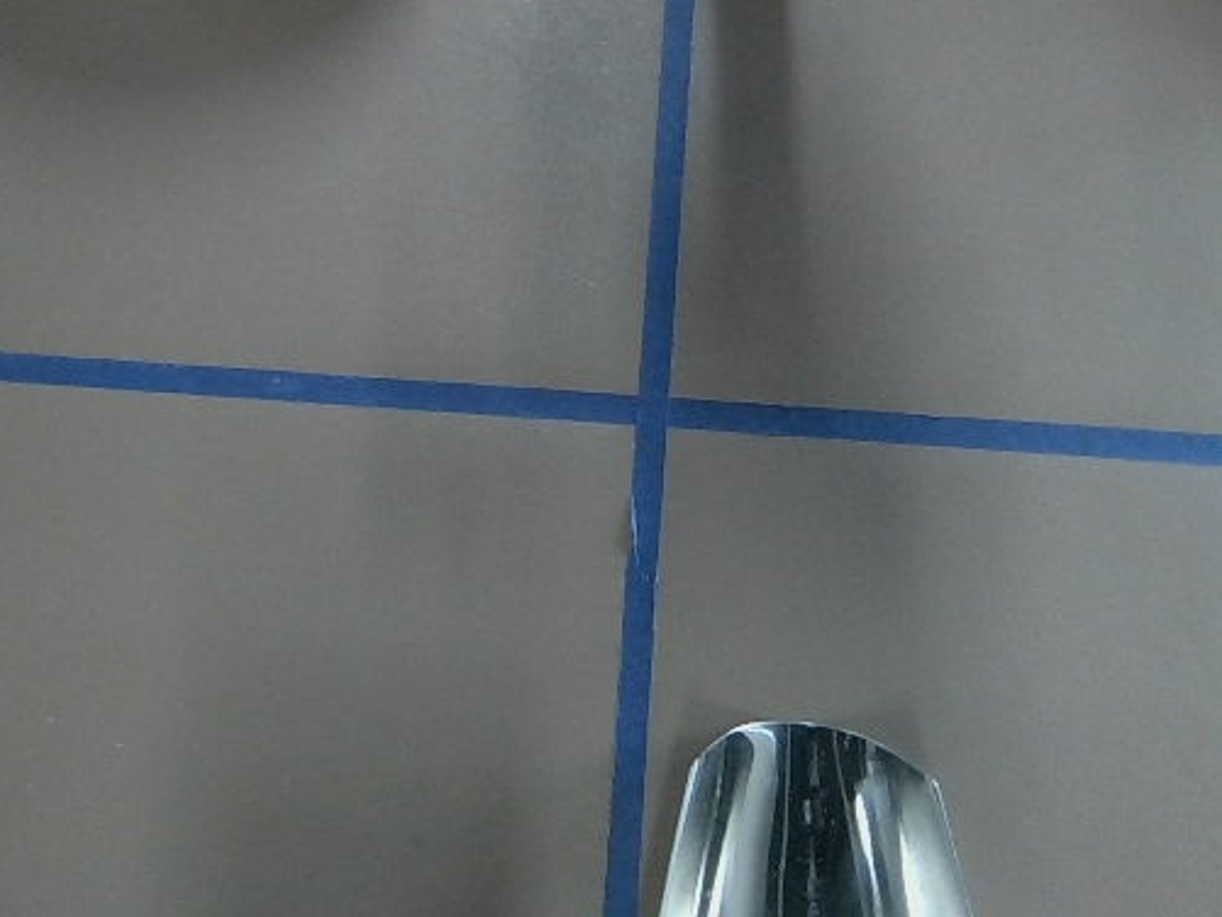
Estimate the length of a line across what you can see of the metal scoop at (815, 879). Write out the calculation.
Real size ≈ 8.4 cm
Endpoints: (667, 879), (959, 879)
Apparent size = 959 - 667 = 292 px
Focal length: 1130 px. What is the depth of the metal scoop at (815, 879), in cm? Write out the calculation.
Depth = focal length × real size / apparent size = 1130 × 8.4 / 292 = 32.5 cm
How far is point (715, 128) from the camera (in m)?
0.38
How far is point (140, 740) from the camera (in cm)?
35.0
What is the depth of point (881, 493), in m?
0.35
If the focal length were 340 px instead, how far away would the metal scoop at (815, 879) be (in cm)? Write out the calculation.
Depth = focal length × real size / apparent size = 340 × 8.4 / 292 = 9.8 cm
